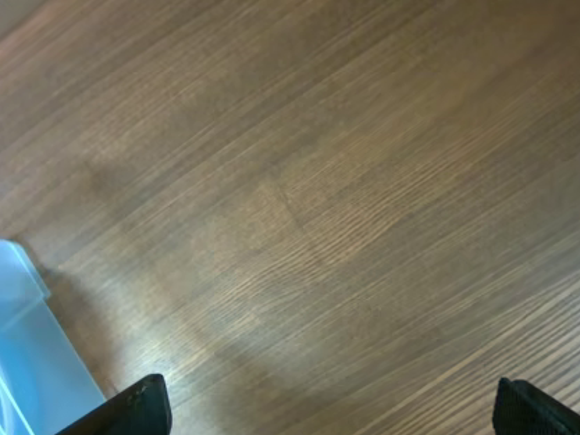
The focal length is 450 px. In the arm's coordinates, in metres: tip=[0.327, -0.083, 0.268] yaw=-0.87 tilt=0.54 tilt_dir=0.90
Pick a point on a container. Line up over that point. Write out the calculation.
Container: pixel (0, 385)
Going straight down, the gripper lands at: (385, 309)
Offset right in the picture ≈ -0.254 m
Offset up in the picture ≈ -0.050 m
Picture right, in the arm's axes = (cos(yaw), sin(yaw)) = (cos(-0.87), sin(-0.87)) = (0.645, -0.764)
Picture up, in the arm's axes = (-sin(yaw), cos(yaw)) = (0.764, 0.645)
Move = offset right × picture right + offset up × picture up = -0.254 × (0.645, -0.764) + (-0.050) × (0.764, 0.645) = (-0.202, 0.162) m
New position = tip + move = (0.327, -0.083) + (-0.202, 0.162) = (0.125, 0.079) m
Distance to move = √((-0.202)² + 0.162²) = 0.259 m
Lined up before the move (within 0.02 m)? 0.259 ≥ 0.02, so no
